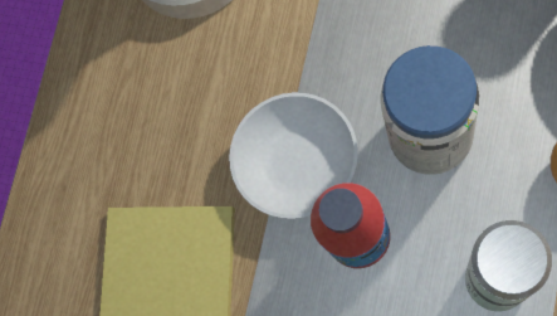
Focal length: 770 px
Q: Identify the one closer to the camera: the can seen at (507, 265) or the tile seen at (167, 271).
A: can
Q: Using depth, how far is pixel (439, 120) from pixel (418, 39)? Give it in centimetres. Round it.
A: 16
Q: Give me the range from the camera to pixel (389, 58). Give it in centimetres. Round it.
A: 68
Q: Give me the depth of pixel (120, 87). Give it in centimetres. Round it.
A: 73
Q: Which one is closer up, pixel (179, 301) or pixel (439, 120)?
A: pixel (439, 120)
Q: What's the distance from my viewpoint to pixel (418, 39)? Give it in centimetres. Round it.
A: 68
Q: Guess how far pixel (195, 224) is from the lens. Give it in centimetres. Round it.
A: 67
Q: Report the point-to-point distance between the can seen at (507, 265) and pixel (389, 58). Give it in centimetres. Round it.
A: 26
